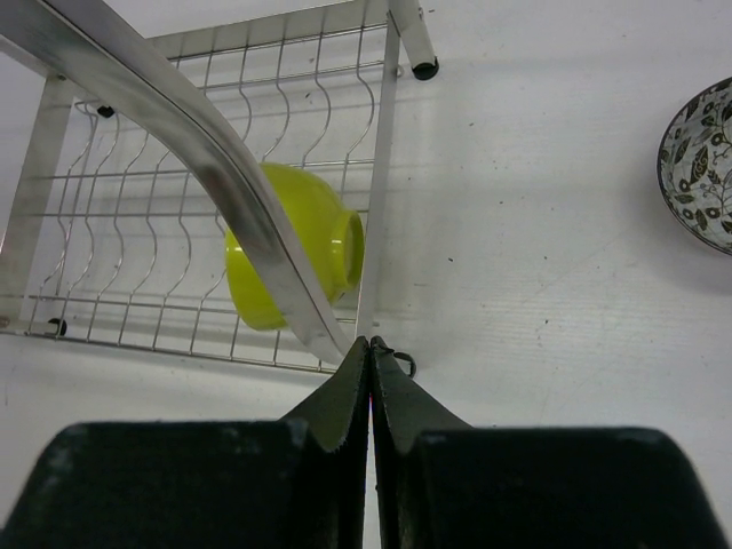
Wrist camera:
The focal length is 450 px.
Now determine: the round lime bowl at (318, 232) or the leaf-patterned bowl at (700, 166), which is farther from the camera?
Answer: The leaf-patterned bowl, it's more distant.
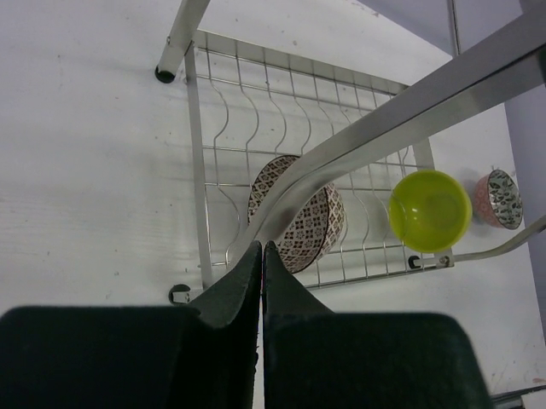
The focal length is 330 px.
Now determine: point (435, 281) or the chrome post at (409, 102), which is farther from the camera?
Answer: Point (435, 281), it's more distant.
